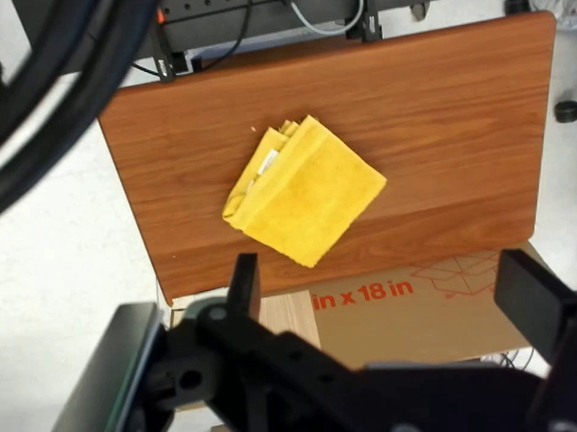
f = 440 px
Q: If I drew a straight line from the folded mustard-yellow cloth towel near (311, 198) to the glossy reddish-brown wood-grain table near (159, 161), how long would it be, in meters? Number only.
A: 0.213
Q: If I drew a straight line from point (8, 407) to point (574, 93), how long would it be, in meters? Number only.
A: 2.407
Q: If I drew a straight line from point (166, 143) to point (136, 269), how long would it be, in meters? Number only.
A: 1.097
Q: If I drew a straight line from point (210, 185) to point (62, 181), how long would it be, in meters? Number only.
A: 0.985
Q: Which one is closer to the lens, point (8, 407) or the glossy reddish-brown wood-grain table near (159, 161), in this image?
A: glossy reddish-brown wood-grain table near (159, 161)
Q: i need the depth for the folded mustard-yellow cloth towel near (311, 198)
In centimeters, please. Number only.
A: 62.7
